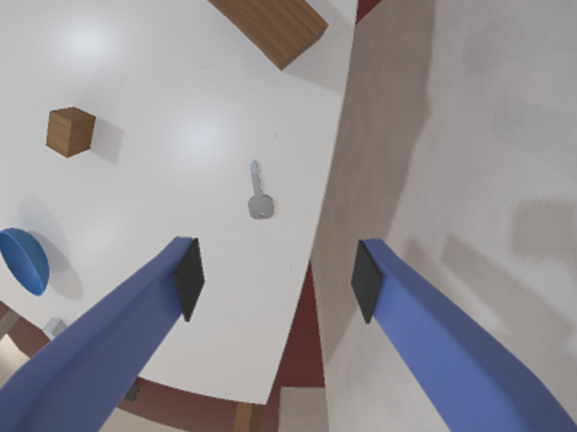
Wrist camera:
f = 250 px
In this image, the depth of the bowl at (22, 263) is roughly 23.6 cm.
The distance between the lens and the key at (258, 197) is 20.4 cm.
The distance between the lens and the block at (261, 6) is 11.0 cm.
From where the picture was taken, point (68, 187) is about 20.1 cm away.
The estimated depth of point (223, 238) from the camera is 22.6 cm.
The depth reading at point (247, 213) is 21.4 cm.
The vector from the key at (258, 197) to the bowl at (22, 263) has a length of 40.3 cm.
